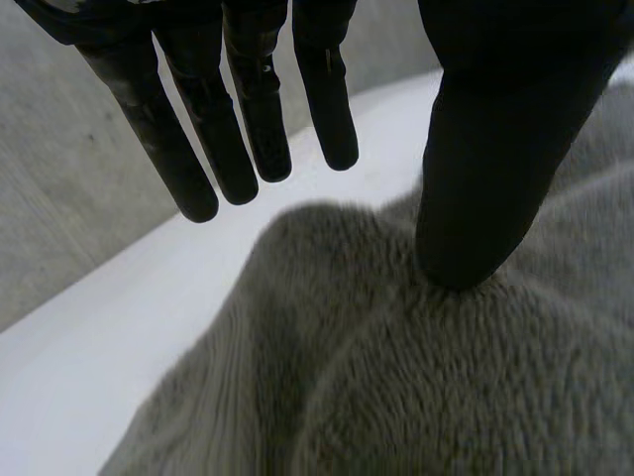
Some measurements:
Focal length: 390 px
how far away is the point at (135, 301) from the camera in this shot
approximately 15.6 in
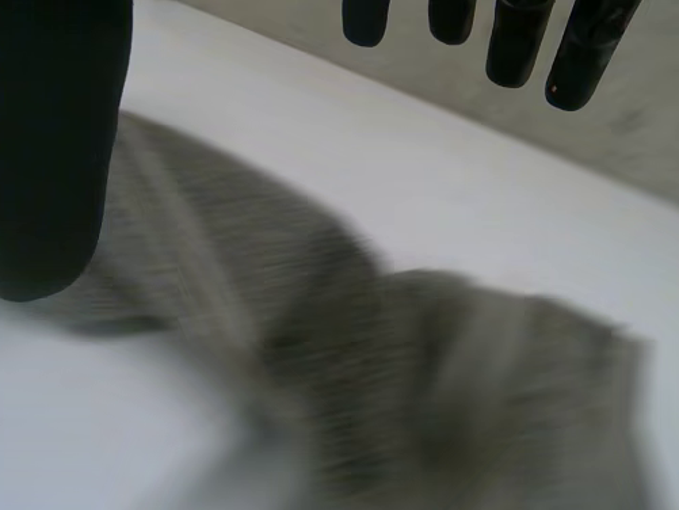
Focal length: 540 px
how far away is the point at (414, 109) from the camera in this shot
approximately 27.1 in
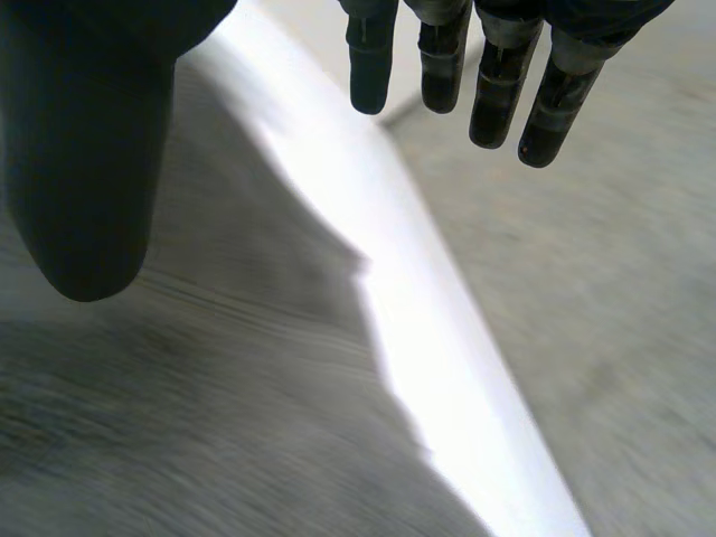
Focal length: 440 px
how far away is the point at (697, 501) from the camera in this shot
approximately 19.0 in
